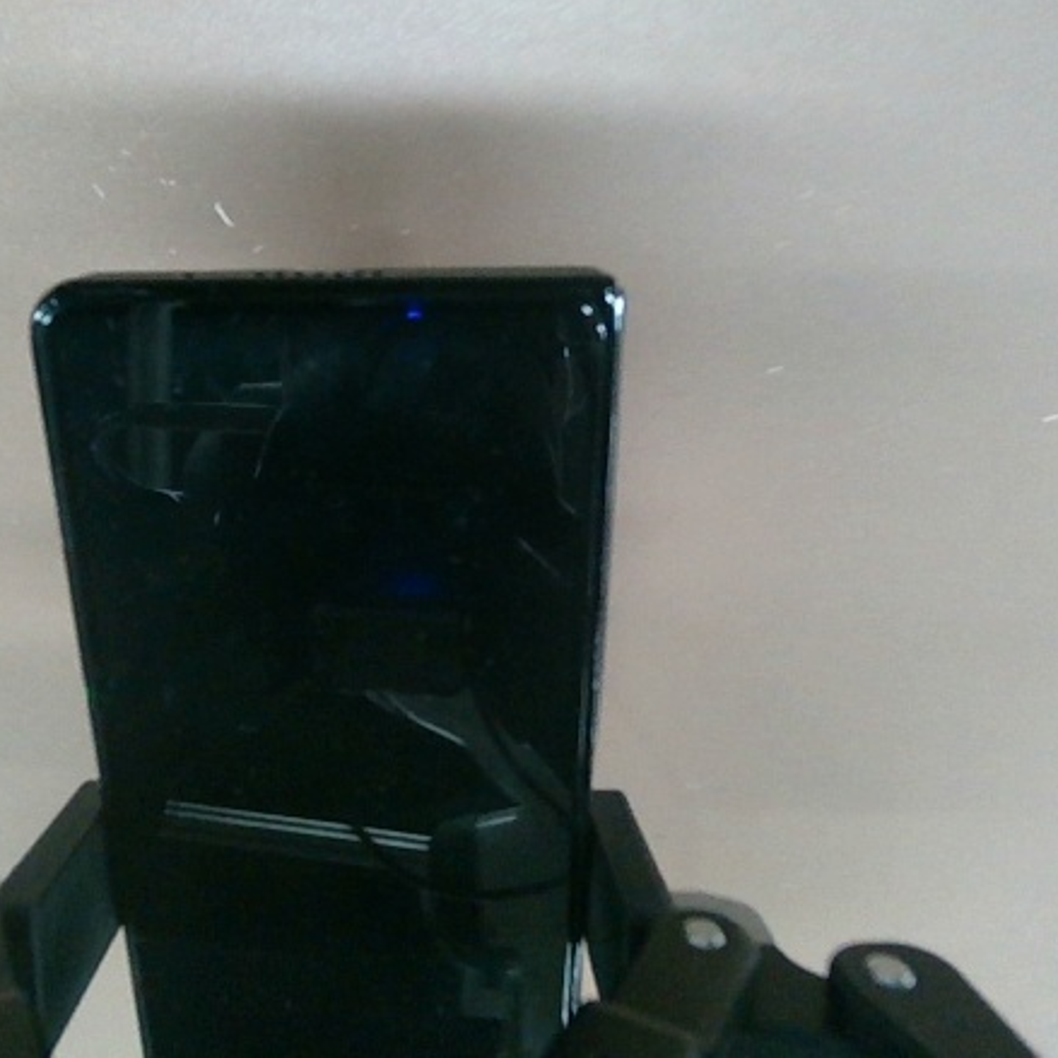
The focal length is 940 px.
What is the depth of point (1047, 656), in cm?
26.4
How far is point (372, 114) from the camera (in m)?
0.206
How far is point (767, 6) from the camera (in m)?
0.196
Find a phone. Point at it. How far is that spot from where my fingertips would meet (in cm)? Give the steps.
Where the fingertips would meet: at (361, 822), depth ≈ 16.4 cm
Phone: at (333, 480), depth ≈ 11.5 cm
Ahead = object depth − fingertip depth = 11.5 − 16.4 = -4.9 cm
Right of the fingertips ≈ 0.0 cm
Down from the fingertips ≈ -6.0 cm
Total distance = √(ahead² + right² + down²) = √((-4.9)² + 0.0² + (-6.0)²) = 7.7 cm
